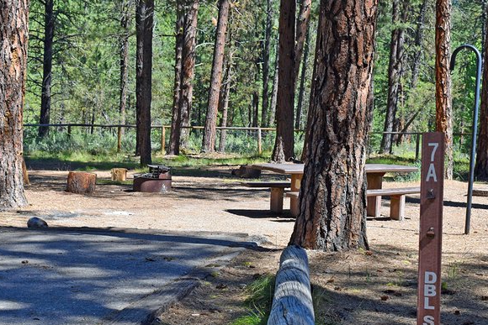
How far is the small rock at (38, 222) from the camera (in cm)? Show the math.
Opposite edges: (26, 224), (48, 225)
Actual size ≈ 25.7 cm
Apparent size = √((48 − 26)² + (225 − 224)²) = 22 px
Focal length ≈ 760 px
Depth = focal length × actual size / apparent size = 760 × 25.7 / 22 = 887.8 cm
